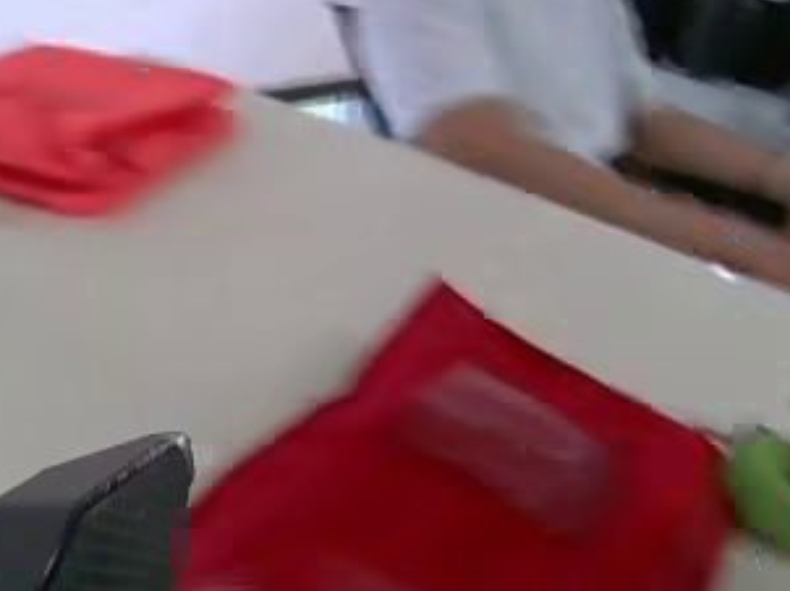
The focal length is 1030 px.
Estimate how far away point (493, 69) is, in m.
1.006
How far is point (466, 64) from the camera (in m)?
0.980
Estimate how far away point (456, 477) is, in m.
0.398
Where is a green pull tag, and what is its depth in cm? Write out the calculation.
Location: (767, 492)
Edges: (749, 427), (786, 555)
Apparent size = √((786 - 749)² + (555 - 427)²) = 133 px
Real size ≈ 5.5 cm
Depth = focal length · real size / apparent size = 1030 · 5.5 / 133 = 42.6 cm
